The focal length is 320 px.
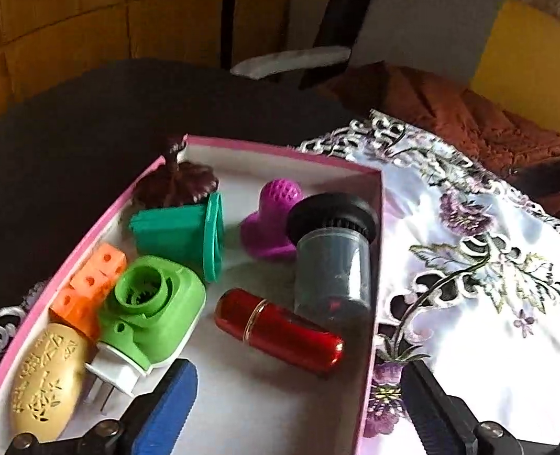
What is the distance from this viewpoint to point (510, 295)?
212mm

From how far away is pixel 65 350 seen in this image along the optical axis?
13.4 cm

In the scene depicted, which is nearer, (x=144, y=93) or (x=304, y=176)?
(x=304, y=176)

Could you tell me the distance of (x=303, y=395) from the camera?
0.492 feet

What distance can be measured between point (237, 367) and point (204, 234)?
0.261ft

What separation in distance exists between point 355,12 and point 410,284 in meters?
1.00

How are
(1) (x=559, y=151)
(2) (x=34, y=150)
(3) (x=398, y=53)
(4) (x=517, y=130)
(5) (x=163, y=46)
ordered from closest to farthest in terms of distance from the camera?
(2) (x=34, y=150), (1) (x=559, y=151), (4) (x=517, y=130), (3) (x=398, y=53), (5) (x=163, y=46)

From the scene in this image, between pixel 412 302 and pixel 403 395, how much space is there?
119 millimetres

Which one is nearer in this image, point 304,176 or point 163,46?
point 304,176

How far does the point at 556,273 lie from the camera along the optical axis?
241 millimetres

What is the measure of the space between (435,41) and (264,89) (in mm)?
590

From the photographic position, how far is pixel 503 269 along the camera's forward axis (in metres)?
0.23

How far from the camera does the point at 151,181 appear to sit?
8.84 inches

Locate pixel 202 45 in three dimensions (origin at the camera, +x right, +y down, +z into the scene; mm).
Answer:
(-284, -670, 1017)

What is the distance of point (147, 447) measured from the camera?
0.07 meters

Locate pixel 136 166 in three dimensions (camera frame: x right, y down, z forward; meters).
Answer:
(-0.147, -0.066, 0.306)

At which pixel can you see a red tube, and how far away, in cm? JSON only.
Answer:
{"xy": [280, 331], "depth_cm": 15.3}

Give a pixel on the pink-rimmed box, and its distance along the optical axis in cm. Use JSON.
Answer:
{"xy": [369, 276], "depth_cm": 16.8}

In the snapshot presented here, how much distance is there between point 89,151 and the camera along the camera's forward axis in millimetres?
334
